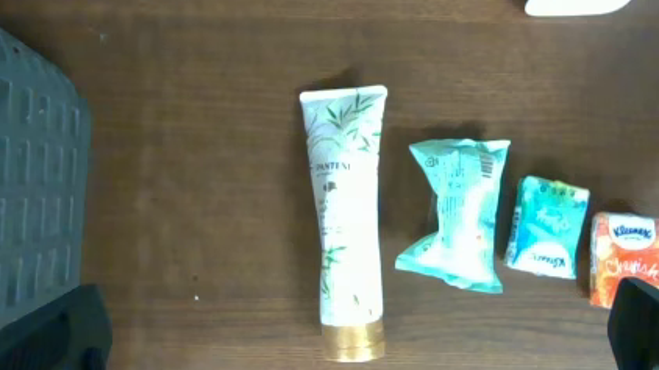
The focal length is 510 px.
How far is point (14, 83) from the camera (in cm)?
31.6
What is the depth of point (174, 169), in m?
0.435
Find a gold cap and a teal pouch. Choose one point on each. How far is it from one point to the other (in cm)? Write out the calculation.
Gold cap: pixel (353, 342), depth: about 37.7 cm
Teal pouch: pixel (450, 255), depth: about 38.4 cm
Offset in the image plane: about 9.7 cm
Depth offset = 38.4 - 37.7 = 0.7 cm
Total distance = sqrt(offset in the image plane^2 + depth offset^2) = sqrt(9.7^2 + 0.7^2) = 9.7 cm
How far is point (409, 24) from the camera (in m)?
0.455
